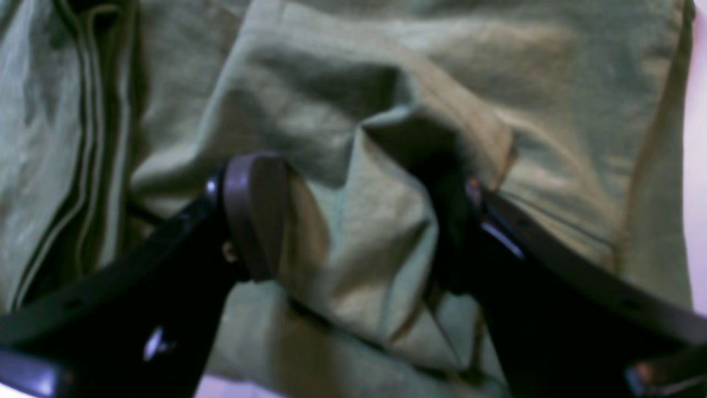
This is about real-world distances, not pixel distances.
- I'm wondering how far point (x=375, y=136) is from point (x=304, y=152). Don't use digits.
- twenty-six millimetres
- Estimate depth: point (x=416, y=162). Don't use digits.
- one hundred eight millimetres
- Estimate the distance that separates point (x=312, y=143) and point (x=416, y=162). Don't use digits.
- thirty-eight millimetres
